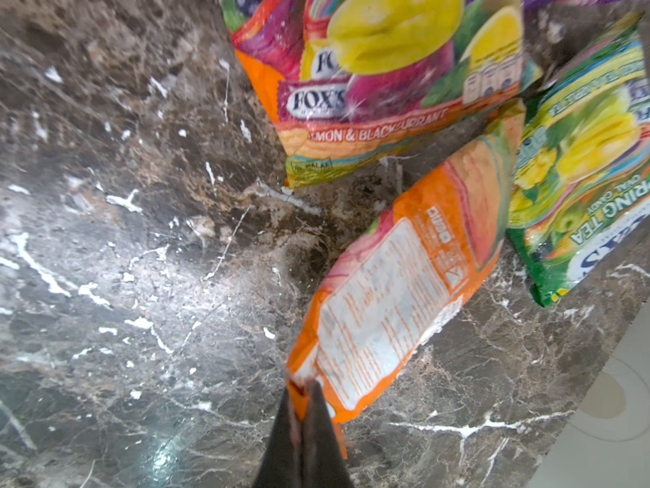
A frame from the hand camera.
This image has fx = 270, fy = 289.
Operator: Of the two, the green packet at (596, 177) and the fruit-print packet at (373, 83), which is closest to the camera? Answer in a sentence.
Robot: Weighing the green packet at (596, 177) against the fruit-print packet at (373, 83) for camera distance, the nearer is the fruit-print packet.
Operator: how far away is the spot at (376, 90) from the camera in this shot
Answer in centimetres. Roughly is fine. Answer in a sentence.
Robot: The spot at (376, 90) sits 12 centimetres from the camera.
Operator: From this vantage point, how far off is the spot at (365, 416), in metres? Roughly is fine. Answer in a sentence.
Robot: The camera is separated from the spot at (365, 416) by 0.23 metres.
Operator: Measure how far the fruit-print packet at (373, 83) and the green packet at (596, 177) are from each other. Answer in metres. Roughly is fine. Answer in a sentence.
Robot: The segment joining the fruit-print packet at (373, 83) and the green packet at (596, 177) has a length of 0.19 metres.
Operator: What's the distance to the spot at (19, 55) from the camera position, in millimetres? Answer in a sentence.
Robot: From the viewpoint of this photo, the spot at (19, 55) is 98 millimetres away.
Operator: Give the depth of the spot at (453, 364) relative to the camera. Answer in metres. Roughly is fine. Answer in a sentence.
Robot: The spot at (453, 364) has a depth from the camera of 0.25 metres.
